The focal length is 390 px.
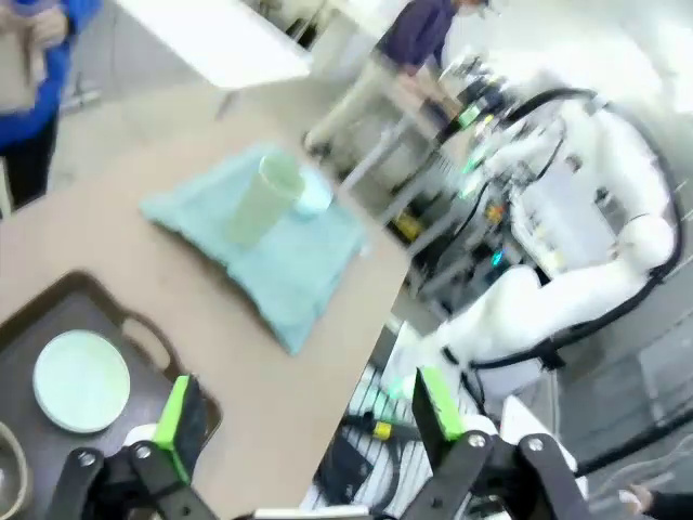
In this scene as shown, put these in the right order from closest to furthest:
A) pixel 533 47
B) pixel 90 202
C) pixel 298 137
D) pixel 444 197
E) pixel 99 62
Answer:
pixel 90 202, pixel 99 62, pixel 444 197, pixel 298 137, pixel 533 47

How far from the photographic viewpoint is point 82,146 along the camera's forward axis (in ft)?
5.22

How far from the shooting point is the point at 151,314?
0.52 m

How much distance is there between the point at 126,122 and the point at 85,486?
224.6 cm

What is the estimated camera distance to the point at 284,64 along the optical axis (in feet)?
4.32

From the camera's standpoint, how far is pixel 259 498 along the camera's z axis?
46.0cm

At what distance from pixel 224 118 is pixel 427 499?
957 mm

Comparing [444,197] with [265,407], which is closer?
[265,407]

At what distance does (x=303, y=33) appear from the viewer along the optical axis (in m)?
3.39

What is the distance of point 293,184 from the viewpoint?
65.0 cm

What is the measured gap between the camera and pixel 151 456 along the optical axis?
8.7 cm

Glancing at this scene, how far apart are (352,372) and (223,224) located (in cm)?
35.4

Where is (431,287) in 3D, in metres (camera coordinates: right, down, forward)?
(0.611, 0.126, 2.540)

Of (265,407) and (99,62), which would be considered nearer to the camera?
(265,407)

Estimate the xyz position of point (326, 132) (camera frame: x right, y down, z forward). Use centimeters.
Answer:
(-8.7, -96.4, 268.2)

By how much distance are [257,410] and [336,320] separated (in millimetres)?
258

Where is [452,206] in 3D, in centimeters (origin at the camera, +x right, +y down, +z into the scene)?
(67.1, -36.7, 224.3)

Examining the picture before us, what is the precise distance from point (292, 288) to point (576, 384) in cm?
350.8

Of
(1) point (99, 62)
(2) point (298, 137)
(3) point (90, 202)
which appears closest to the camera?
(3) point (90, 202)

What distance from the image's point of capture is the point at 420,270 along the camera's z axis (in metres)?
2.57

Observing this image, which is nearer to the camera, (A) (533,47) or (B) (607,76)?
(B) (607,76)

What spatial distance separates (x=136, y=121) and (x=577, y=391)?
4.05 metres

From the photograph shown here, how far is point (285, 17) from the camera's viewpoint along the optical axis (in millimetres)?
3470
